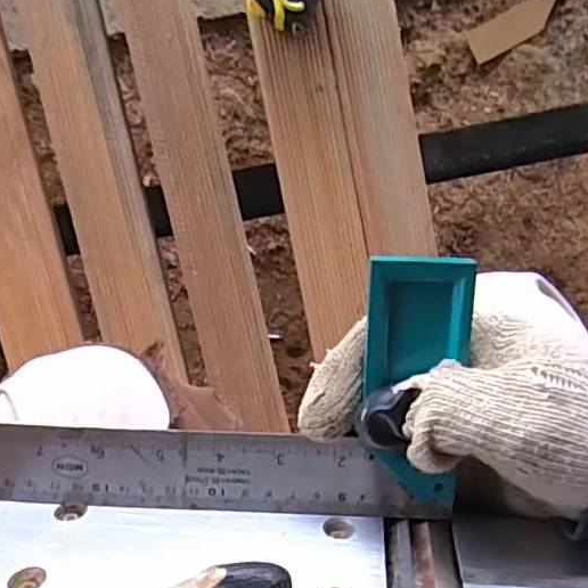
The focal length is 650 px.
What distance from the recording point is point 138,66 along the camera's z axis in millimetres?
644

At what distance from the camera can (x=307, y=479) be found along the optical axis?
0.886ft

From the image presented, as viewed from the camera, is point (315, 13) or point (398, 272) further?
point (315, 13)

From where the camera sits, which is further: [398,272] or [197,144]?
[197,144]

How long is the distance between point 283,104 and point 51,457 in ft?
1.53

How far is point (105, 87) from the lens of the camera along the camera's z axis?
641 mm

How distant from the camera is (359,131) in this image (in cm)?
66.0

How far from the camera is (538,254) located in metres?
1.70

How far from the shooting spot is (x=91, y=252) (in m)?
0.64

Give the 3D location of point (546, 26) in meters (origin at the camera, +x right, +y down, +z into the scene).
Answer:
(0.652, -0.687, 1.727)

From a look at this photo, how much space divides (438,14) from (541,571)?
66.04 inches

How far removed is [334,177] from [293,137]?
0.182 ft

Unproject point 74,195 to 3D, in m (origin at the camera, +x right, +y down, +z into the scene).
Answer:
(-0.209, -0.093, 0.640)

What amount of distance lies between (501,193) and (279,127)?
116.2 cm

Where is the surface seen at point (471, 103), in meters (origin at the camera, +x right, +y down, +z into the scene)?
(0.454, -0.486, 1.703)

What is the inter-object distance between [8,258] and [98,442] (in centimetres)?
40.8

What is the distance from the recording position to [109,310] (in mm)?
644

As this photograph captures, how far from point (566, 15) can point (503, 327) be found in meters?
1.78

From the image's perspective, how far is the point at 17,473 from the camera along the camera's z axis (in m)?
0.28

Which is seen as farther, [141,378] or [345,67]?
[345,67]

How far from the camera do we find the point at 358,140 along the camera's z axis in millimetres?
659

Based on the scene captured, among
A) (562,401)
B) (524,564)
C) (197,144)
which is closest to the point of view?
(562,401)

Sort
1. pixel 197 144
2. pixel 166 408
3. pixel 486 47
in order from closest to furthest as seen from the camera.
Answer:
pixel 166 408 → pixel 197 144 → pixel 486 47
